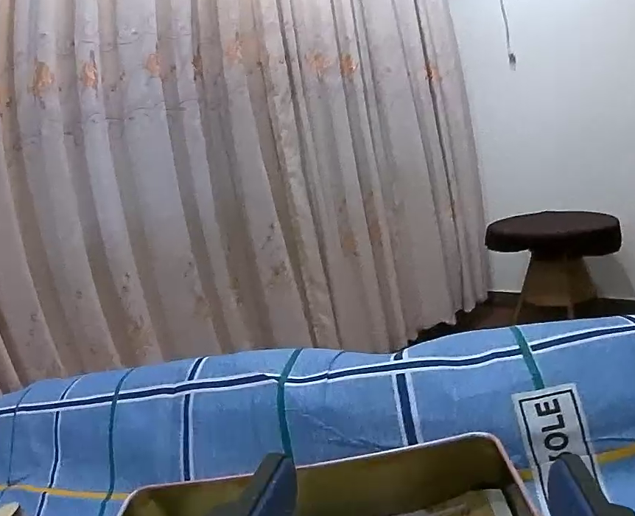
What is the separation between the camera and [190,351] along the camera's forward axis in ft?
4.12

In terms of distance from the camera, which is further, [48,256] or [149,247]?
[149,247]

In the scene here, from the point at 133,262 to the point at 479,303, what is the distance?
1.83m

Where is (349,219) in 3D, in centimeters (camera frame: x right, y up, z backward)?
(11.6, 14.4, -168.7)

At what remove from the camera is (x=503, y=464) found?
0.17 meters

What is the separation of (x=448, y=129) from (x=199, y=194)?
54.61 inches

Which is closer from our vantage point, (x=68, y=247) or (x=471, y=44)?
(x=68, y=247)

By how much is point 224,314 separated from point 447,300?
3.917 ft

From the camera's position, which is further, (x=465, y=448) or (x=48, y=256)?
(x=48, y=256)

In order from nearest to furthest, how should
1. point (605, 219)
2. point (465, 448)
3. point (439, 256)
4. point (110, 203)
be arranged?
1. point (465, 448)
2. point (110, 203)
3. point (605, 219)
4. point (439, 256)

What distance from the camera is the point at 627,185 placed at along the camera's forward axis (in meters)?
1.85

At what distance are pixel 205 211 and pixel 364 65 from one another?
0.95m

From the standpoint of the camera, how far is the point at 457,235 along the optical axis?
220.7cm

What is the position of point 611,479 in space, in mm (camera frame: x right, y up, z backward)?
(150, -112, -177)

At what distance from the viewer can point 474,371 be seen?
0.24 meters

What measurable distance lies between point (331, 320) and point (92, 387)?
1.23 metres

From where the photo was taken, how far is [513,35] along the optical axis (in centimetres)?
204.0

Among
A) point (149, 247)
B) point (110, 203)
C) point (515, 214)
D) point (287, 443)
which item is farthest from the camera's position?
point (515, 214)

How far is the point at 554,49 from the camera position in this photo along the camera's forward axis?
192.3 cm

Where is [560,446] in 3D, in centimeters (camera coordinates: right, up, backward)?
(12.7, -9.8, -19.8)

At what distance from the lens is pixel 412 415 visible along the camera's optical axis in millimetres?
237

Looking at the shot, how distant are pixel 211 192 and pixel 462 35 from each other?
5.722 feet

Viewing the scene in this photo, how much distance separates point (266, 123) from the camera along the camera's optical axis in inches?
55.69
